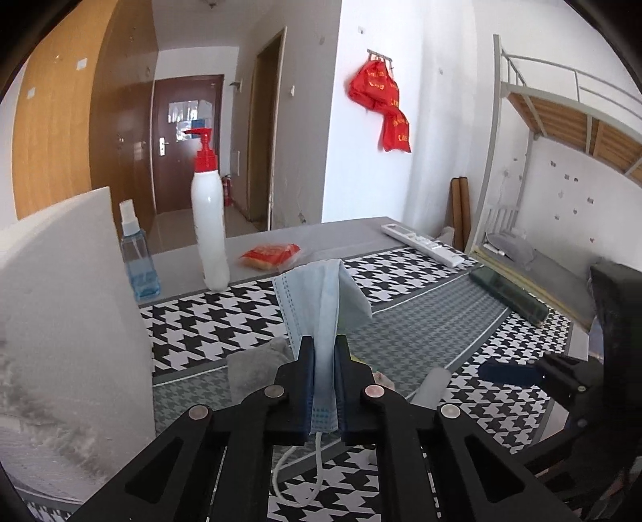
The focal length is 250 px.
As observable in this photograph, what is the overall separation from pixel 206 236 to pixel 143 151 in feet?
9.820

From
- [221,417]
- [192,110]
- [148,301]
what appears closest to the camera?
[221,417]

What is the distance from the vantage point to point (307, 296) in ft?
0.425

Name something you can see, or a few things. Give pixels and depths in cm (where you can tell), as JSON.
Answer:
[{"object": "remote", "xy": [421, 241], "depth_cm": 44.5}, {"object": "red snack pack", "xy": [271, 255], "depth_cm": 34.0}, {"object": "white foam board", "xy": [60, 321]}, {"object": "blue spray bottle", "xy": [136, 261], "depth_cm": 24.0}, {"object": "light blue face mask", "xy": [321, 297], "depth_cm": 11.8}, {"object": "pump bottle", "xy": [208, 225], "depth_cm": 24.9}]

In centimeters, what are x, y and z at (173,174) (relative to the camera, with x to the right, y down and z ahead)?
(-210.2, -147.8, 280.2)

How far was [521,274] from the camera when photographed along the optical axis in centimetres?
103.7

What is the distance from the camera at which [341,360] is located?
0.095 metres

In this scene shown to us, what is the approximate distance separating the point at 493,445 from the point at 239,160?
10.651 ft

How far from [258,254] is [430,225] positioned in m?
2.025

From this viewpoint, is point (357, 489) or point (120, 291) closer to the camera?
point (357, 489)

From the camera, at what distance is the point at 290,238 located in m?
0.450

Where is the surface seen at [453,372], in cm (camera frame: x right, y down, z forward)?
(12.7, 9.1, 20.5)

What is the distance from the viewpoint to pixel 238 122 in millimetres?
2524

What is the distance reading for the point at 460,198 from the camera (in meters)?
1.990

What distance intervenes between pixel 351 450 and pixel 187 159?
12.312 feet

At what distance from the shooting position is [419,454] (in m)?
0.048

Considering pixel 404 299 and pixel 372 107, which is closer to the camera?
pixel 404 299

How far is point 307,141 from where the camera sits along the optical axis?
53.37 inches
